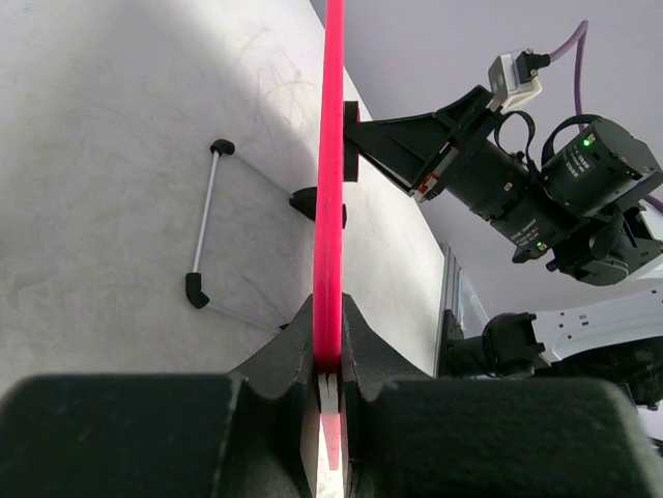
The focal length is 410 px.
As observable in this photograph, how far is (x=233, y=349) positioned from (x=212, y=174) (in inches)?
5.68

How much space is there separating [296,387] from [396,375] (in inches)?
0.84

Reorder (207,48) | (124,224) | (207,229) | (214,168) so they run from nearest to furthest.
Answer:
1. (124,224)
2. (207,229)
3. (214,168)
4. (207,48)

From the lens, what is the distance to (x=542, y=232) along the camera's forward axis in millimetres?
351

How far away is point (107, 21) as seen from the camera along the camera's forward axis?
0.295 metres

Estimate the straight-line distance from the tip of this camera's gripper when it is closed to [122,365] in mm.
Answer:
152

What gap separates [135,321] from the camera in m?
0.246

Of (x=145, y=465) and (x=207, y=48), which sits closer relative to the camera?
(x=145, y=465)

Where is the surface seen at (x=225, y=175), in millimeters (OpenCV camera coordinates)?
(-95, -70, 355)

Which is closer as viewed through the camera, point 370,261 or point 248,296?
point 248,296

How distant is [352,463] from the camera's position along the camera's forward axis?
0.062m

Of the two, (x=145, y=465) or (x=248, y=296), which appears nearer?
(x=145, y=465)

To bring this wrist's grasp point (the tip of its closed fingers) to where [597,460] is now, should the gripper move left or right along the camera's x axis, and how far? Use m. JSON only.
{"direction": "right", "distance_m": 0.021}

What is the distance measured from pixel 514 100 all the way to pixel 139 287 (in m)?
0.331

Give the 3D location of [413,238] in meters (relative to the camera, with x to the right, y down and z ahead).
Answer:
(0.146, -0.032, 0.741)

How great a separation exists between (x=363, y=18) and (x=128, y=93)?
0.538m

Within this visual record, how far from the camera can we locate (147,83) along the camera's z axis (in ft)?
1.018

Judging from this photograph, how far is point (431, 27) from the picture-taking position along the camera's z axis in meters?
0.680

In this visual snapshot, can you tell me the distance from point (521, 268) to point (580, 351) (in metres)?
0.370

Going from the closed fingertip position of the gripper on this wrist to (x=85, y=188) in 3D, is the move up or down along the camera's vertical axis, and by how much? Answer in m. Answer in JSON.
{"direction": "up", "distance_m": 0.058}

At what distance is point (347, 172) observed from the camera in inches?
14.72

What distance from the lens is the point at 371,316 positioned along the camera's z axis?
50.3cm

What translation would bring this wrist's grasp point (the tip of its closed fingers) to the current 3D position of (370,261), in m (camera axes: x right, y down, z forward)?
(0.051, -0.008, 0.400)

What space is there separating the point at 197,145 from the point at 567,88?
641 millimetres

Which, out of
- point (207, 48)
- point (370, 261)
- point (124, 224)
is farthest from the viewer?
point (370, 261)

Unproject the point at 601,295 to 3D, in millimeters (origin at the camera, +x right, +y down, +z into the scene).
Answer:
(588, 87, 883)

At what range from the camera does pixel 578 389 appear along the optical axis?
33 millimetres
